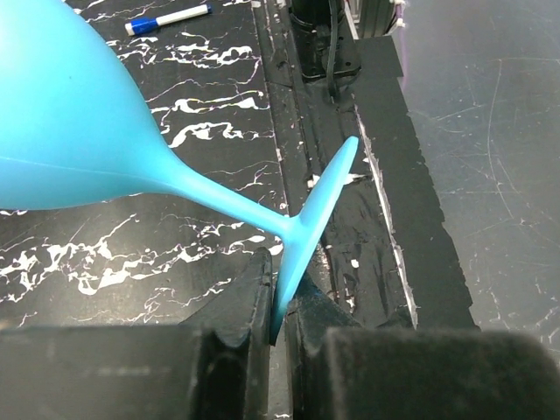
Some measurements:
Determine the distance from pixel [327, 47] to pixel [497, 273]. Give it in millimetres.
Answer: 310 millimetres
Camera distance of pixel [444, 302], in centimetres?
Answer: 33.5 centimetres
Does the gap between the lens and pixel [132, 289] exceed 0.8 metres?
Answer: no
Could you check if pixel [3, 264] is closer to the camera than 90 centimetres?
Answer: yes
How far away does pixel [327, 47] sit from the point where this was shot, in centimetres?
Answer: 45.2 centimetres
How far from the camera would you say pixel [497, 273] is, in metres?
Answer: 0.342 metres
